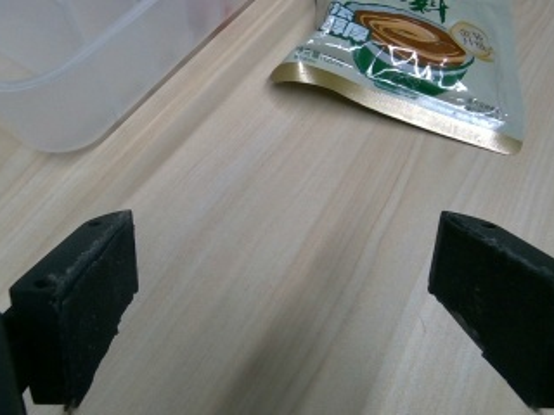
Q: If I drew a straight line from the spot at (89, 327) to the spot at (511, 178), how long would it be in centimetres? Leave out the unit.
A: 18.2
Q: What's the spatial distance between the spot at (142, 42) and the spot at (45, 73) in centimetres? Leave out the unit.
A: 4.1
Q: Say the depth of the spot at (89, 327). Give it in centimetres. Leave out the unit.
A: 7.0
